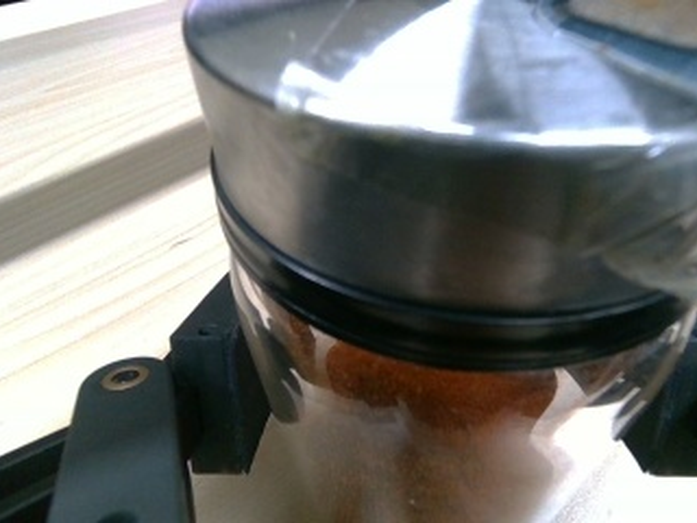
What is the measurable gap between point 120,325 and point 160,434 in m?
0.093

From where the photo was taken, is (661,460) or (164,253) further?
(164,253)

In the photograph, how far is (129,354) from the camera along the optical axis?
136 mm

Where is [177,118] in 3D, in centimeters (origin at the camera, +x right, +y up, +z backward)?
(-7.7, 6.5, -22.1)

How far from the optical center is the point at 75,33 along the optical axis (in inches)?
10.84

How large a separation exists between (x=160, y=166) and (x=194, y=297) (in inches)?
2.91

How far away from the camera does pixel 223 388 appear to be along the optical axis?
76mm

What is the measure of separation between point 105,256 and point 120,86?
0.122 meters

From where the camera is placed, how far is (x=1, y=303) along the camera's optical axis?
5.95 inches

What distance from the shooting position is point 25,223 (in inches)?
6.92

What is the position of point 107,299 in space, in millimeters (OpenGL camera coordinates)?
(-73, -12, -150)

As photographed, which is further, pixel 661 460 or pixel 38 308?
pixel 38 308

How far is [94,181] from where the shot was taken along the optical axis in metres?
0.191

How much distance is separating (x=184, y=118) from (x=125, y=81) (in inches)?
2.11

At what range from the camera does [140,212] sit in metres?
0.178

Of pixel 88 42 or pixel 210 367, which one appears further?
pixel 88 42

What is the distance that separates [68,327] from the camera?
14.3 centimetres

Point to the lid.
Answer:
[449, 164]
